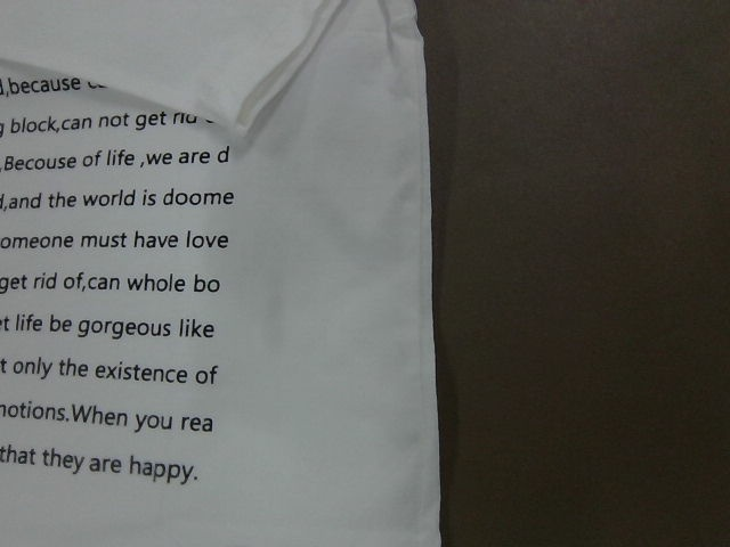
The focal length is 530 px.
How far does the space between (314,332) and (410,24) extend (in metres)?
0.158

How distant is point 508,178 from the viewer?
24.6cm

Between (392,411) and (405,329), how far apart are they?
0.037 meters

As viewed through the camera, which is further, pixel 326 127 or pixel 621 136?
pixel 326 127

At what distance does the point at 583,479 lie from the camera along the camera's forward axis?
0.220 meters

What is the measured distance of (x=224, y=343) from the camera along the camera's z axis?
257 mm

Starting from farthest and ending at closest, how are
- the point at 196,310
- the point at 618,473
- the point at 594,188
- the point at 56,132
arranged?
the point at 56,132 > the point at 196,310 > the point at 594,188 > the point at 618,473

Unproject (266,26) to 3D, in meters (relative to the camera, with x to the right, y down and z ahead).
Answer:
(-0.053, -0.129, 0.278)

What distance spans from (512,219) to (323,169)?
0.095 m

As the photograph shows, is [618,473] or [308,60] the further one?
[308,60]

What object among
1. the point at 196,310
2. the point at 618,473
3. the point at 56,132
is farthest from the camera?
the point at 56,132

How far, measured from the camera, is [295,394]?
247 millimetres

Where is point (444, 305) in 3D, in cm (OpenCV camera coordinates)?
(3.6, 1.6, 24.1)

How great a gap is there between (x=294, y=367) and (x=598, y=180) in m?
0.164

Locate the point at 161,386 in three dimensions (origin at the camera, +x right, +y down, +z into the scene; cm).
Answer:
(-10.1, 5.7, 26.0)

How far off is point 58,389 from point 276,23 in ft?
0.723

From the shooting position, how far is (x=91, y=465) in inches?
10.21

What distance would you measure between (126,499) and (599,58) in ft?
1.012

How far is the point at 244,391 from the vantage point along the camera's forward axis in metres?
0.252

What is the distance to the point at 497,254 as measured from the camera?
0.790 ft

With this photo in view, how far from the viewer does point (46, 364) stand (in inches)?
10.71

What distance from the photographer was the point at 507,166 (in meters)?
0.247
